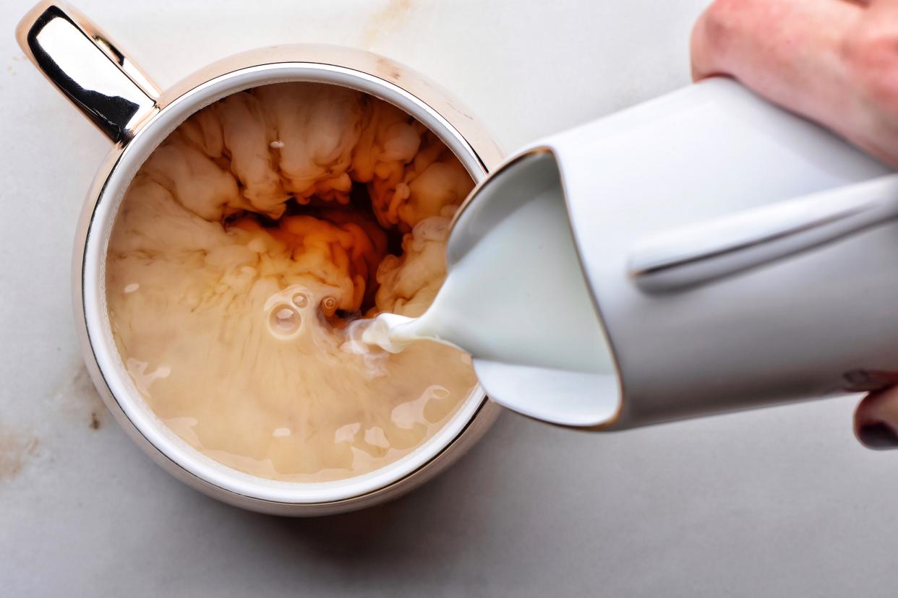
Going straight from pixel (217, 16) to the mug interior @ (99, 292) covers 7.6 cm.
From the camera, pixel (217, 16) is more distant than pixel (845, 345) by 10.3 cm.
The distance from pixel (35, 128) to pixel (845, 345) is 19.0 cm.
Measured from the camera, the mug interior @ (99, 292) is 24.0 cm away.
